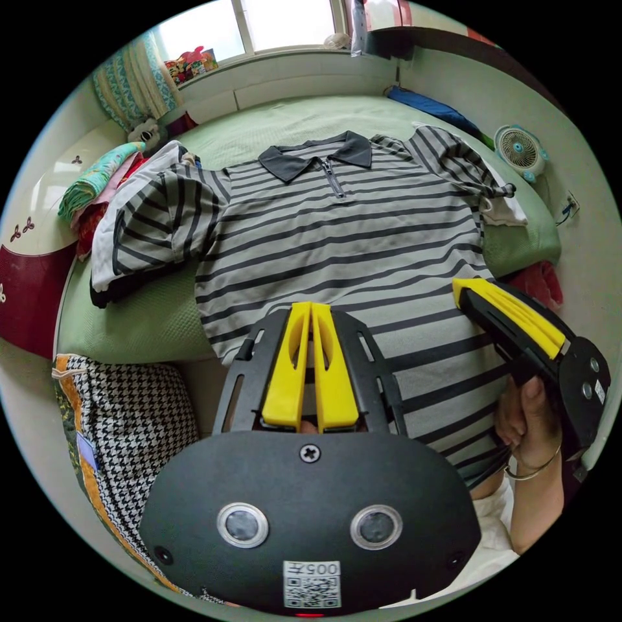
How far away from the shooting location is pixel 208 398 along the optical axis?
0.568 m

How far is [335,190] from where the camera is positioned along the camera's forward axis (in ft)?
0.873

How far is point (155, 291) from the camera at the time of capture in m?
0.249

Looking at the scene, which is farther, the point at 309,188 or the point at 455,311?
the point at 309,188

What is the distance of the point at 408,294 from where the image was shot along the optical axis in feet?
0.626

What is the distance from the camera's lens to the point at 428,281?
0.636 ft

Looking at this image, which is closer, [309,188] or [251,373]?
[251,373]

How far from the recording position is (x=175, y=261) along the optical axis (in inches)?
8.61

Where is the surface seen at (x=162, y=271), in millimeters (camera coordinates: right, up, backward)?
(-263, 77, -245)

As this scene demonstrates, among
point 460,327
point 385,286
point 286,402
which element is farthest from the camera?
point 385,286

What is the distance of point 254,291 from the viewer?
23.9cm

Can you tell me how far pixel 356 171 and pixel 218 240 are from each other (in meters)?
0.282

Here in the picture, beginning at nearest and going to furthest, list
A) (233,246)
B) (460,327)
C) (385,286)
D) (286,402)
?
(286,402) < (460,327) < (385,286) < (233,246)

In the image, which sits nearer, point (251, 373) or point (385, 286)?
point (251, 373)

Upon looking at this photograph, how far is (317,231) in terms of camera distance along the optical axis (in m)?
0.244

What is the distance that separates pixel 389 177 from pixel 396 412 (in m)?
0.375

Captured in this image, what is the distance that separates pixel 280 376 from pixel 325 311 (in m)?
0.054

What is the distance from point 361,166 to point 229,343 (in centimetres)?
39.6

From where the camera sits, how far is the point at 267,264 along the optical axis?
24.5 cm

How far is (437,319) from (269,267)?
0.217m

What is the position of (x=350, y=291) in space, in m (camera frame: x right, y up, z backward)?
(0.045, 0.031, -0.226)

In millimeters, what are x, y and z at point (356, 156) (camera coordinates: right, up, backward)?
(88, 334, -291)

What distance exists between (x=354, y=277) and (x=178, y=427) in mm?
673
